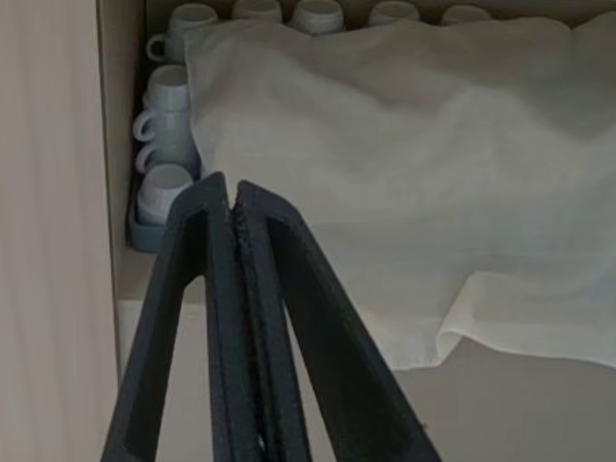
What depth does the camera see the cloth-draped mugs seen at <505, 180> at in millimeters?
1002
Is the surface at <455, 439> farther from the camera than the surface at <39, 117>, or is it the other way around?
surface at <455, 439>
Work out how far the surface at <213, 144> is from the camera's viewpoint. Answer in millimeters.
988
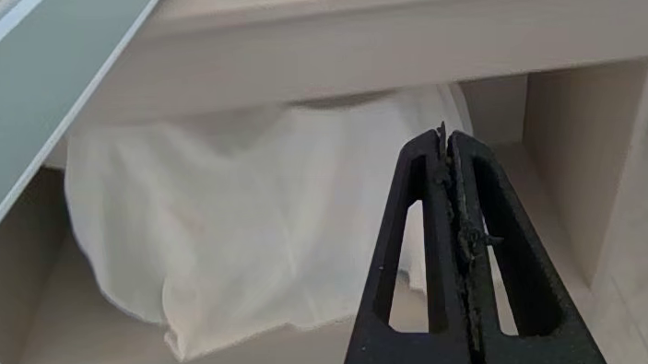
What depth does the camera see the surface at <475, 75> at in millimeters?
564
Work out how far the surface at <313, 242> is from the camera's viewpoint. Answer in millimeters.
788
